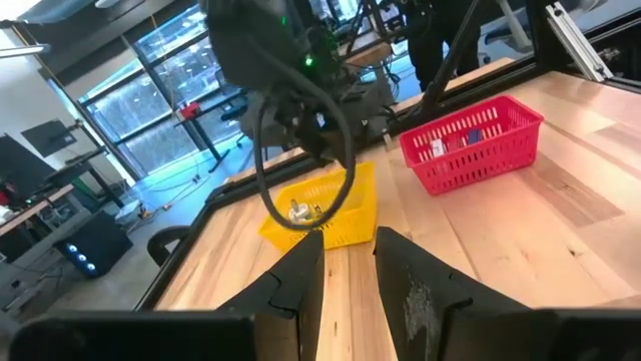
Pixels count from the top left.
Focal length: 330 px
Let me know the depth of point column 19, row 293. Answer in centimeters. Around 285.2 centimeters.
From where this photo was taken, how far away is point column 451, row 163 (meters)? Around 0.382 meters.
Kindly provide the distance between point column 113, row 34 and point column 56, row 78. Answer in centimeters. Around 97.7 centimeters.
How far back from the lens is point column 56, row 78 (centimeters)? Around 416.4 centimeters.
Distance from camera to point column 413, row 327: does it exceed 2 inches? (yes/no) Yes.
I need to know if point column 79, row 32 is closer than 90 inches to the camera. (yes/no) No.
